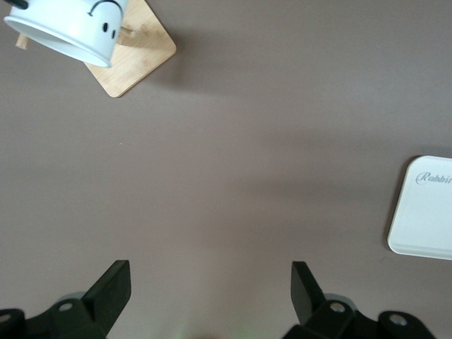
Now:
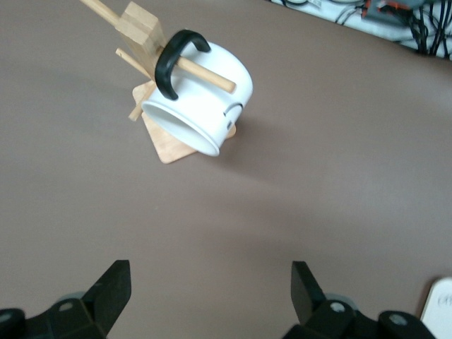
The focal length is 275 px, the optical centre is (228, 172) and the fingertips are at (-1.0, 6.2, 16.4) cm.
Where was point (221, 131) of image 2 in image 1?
[97, 37]
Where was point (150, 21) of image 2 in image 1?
out of view
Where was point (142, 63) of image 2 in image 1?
out of view
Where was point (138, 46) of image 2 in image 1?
out of view
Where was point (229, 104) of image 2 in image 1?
[95, 2]
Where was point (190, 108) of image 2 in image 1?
[46, 14]
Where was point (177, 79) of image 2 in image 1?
out of view
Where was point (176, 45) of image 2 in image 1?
out of view
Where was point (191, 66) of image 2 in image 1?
out of view
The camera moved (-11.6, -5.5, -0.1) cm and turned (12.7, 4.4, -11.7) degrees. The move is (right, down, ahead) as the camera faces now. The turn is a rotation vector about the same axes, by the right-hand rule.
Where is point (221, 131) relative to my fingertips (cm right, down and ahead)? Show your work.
Same point in image 1: (97, 37)
Lens distortion: small
With the camera's turn undone = (97, 37) rotated by (-12.7, -4.4, 11.7) degrees = (106, 79)
Parallax in x = 106 - 221 = -115 px
Pixels from centre = 106 - 228 = -122 px
Depth = (focal length * move right - pixels from centre * move ahead) / parallax = (275 * (-11.6) - (-122) * (-0.1)) / (-115) = (-3190 - 12.2) / (-115) = -3202.2 / (-115) = 27.8 cm
Right of the camera = (x - centre x) * depth / focal length = (221 - 228) * 27.8 / 275 = -0.7 cm
Down from the camera = (y - centre y) * depth / focal length = (131 - 172) * 27.8 / 275 = -4.1 cm
From the fingertips = (right, down, depth) - fingertips = (-0.7, -4.1, 27.8) - (-1.0, 6.2, 16.4) = (0.3, -10.3, 11.4) cm
Would the fingertips close on that exact spot? no
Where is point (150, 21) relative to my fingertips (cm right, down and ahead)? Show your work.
Same point in image 1: out of view, so can't triangulate
Depth ~ 20.6 cm
Right of the camera ~ -5.9 cm
Down from the camera ~ -11.5 cm
From the fingertips = (right, down, depth) - fingertips = (-5.9, -11.5, 20.6) - (-1.0, 6.2, 16.4) = (-4.9, -17.7, 4.2) cm
Would the fingertips close on that exact spot? no
